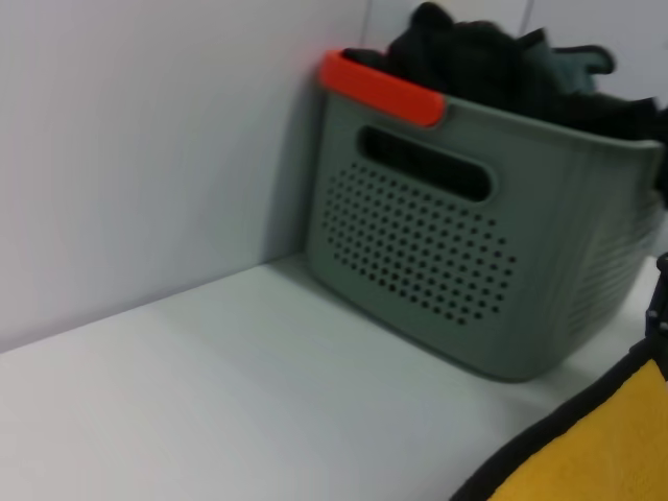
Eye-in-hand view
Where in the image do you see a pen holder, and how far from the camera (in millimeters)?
No pen holder in view, so I can't say.
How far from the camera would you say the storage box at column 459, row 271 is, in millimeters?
Close to 474 millimetres.
